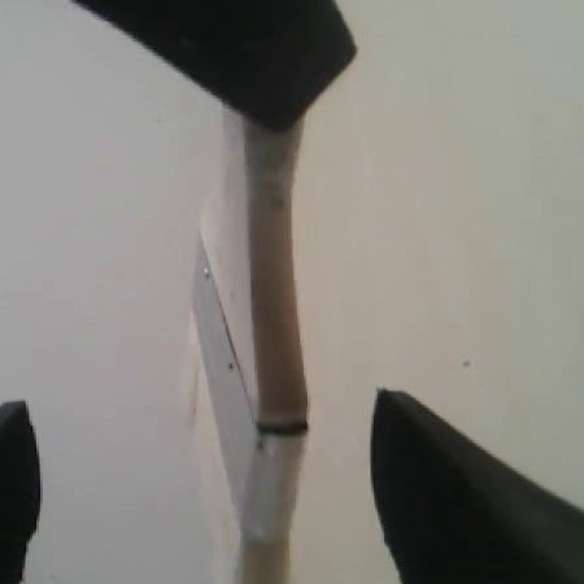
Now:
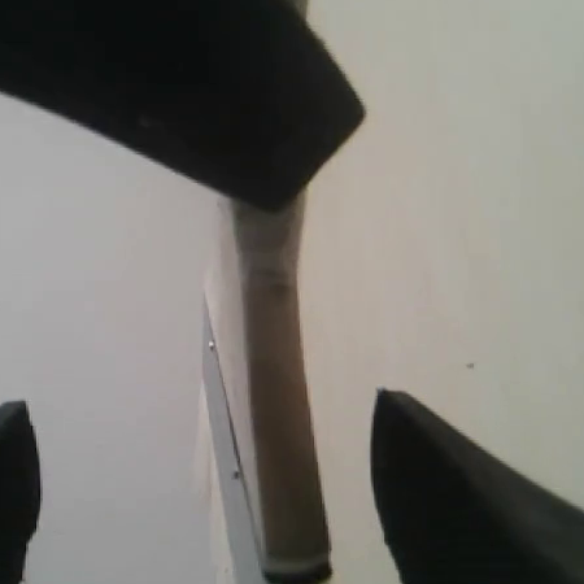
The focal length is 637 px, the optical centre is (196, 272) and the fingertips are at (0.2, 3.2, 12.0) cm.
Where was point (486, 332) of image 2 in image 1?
[483, 333]
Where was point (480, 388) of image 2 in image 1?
[477, 388]
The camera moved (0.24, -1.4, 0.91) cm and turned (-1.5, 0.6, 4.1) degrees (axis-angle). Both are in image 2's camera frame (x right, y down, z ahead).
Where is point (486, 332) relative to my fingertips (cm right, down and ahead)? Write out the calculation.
Same point in image 1: (483, 333)
Lens distortion: small
With the camera's turn undone = (483, 333) rotated by (1.5, -0.6, -4.1) degrees = (478, 296)
Parallax in y = 296 - 332 = -36 px
Pixels from centre = 296 - 272 = 24 px
Depth = (focal length * move down - pixels from centre * move ahead) / parallax = (637 * (-1.4) - 24 * 0.91) / (-36) = (-891.8 - 21.84) / (-36) = -913.64 / (-36) = 25.4 cm
Right of the camera ≈ 11.4 cm
Down from the camera ≈ 2.4 cm
Offset = (right, down, depth) - fingertips = (11.4, 2.4, 25.4) - (0.2, 3.2, 12.0) = (11.2, -0.8, 13.4) cm
Would closing now pinch that exact spot? no
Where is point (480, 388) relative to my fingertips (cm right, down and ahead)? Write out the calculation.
Same point in image 1: (477, 388)
Lens distortion: small
With the camera's turn undone = (477, 388) rotated by (1.5, -0.6, -4.1) degrees = (475, 350)
Parallax in y = 350 - 388 = -38 px
Pixels from centre = 350 - 272 = 78 px
Depth = (focal length * move down - pixels from centre * move ahead) / parallax = (637 * (-1.4) - 78 * 0.91) / (-38) = (-891.8 - 70.98) / (-38) = -962.78 / (-38) = 25.3 cm
Right of the camera = (x - centre x) * depth / focal length = (480 - 196) * 25.3 / 637 = 11.3 cm
Down from the camera = (y - centre y) * depth / focal length = (388 - 272) * 25.3 / 637 = 4.6 cm
Offset = (right, down, depth) - fingertips = (11.3, 4.6, 25.3) - (0.2, 3.2, 12.0) = (11.1, 1.4, 13.3) cm
Would closing now pinch that exact spot? no
